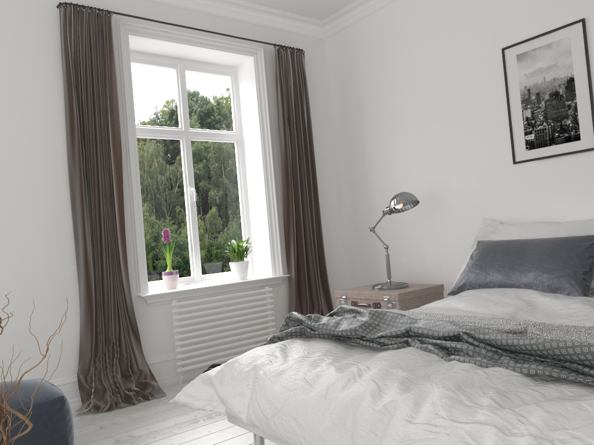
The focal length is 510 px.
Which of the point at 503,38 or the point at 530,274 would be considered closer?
the point at 530,274

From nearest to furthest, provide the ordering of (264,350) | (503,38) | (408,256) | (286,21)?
1. (264,350)
2. (503,38)
3. (408,256)
4. (286,21)

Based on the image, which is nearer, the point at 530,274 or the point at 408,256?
the point at 530,274

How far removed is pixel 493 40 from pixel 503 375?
282 centimetres

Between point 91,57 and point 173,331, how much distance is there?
6.61ft

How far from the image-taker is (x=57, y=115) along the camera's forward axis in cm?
345

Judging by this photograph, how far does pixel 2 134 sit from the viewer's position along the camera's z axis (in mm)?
3241

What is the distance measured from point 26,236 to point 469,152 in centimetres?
311

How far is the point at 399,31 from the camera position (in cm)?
428

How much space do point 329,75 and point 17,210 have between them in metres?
3.02

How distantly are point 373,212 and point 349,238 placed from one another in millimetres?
408

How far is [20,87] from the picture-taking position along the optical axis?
3327mm

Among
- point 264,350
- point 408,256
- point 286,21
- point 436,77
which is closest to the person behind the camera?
point 264,350

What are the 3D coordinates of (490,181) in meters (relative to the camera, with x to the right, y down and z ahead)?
(1.39, -0.30, 3.70)

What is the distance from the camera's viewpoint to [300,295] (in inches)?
176

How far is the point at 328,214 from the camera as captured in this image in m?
4.87

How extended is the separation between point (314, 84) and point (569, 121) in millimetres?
2363

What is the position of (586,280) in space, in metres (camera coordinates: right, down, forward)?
(1.49, 0.30, 2.64)

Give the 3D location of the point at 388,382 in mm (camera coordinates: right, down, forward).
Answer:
(287, 501, 1606)

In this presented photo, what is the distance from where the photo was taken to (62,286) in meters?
3.39

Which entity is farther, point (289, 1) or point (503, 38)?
point (289, 1)

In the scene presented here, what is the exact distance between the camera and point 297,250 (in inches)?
177

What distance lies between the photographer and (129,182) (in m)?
3.71
